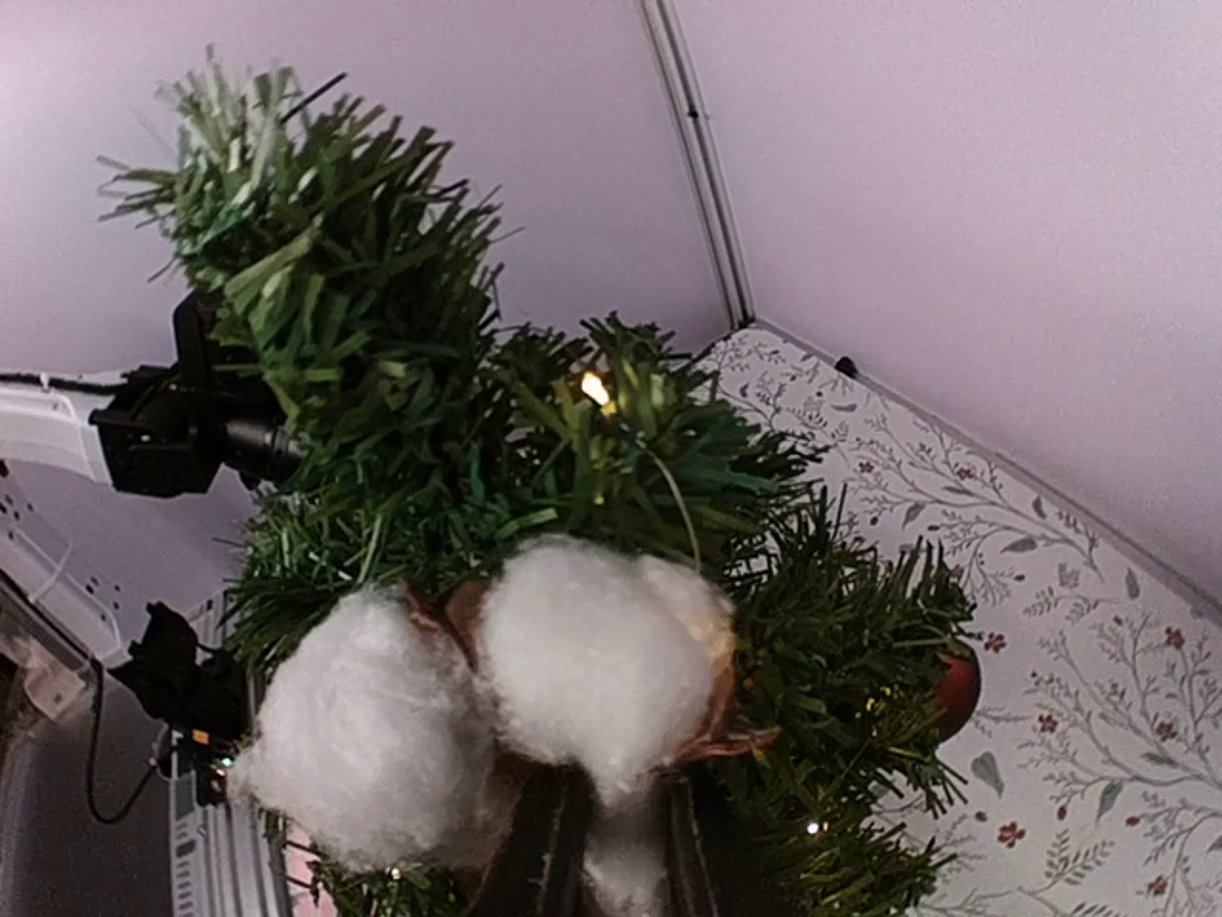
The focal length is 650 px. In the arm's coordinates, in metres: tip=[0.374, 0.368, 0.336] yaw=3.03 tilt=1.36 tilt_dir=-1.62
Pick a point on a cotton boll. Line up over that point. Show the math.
Cotton boll: at (371, 749)
Spot straight below the gripper: (622, 788)
Offset right in the picture ≈ -0.028 m
Offset up in the picture ≈ -0.003 m
Picture right, in the arm's axes = (cos(yaw), sin(yaw)) = (cos(3.03), sin(3.03)) = (-0.994, 0.111)
Picture up, in the arm's axes = (-sin(yaw), cos(yaw)) = (-0.111, -0.994)
Move = offset right × picture right + offset up × picture up = -0.028 × (-0.994, 0.111) + (-0.003) × (-0.111, -0.994) = (0.028, 0.000) m
New position = tip + move = (0.374, 0.368) + (0.028, 0.000) = (0.402, 0.368) m
Length of the move = √(0.028² + 0.000²) = 0.028 m
Already lined up (within 0.02 m)? 0.028 ≥ 0.02, so no
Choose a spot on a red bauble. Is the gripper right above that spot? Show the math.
Red bauble: at (961, 686)
Spot straight below the gripper: (622, 788)
Offset right in the picture ≈ 0.085 m
Offset up in the picture ≈ 0.058 m
Picture right, in the arm's axes = (cos(yaw), sin(yaw)) = (cos(3.03), sin(3.03)) = (-0.994, 0.111)
Picture up, in the arm's axes = (-sin(yaw), cos(yaw)) = (-0.111, -0.994)
Move = offset right × picture right + offset up × picture up = 0.085 × (-0.994, 0.111) + 0.058 × (-0.111, -0.994) = (-0.091, -0.048) m
New position = tip + move = (0.374, 0.368) + (-0.091, -0.048) = (0.283, 0.320) m
Length of the move = √((-0.091)² + (-0.048)²) = 0.103 m
Lined up (within 0.02 m)? 0.103 ≥ 0.02, so no
